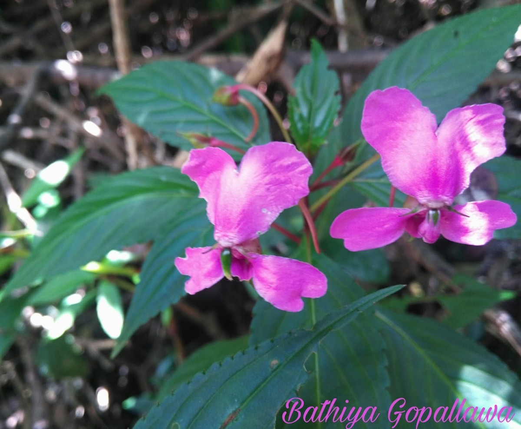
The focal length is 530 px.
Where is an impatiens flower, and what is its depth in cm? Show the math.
Position in the image: (427, 173)
Endpoints: (384, 245), (467, 106)
Size in the image = sqrt((467 - 384)^2 + (245 - 106)^2) = 162 px
Physical size ≈ 3.7 cm
Depth = focal length * physical size / size in the image = 530 * 3.7 / 162 = 12.1 cm
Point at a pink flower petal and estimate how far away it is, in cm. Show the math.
Position in the image: (248, 187)
Endpoints: (201, 197), (312, 169)
Size in the image = sqrt((312 - 201)^2 + (197 - 169)^2) = 114 px
Physical size ≈ 2.6 cm
Depth = focal length * physical size / size in the image = 530 * 2.6 / 114 = 12.1 cm
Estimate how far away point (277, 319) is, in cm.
15.9
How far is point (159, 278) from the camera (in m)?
0.166
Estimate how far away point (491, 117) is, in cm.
11.8
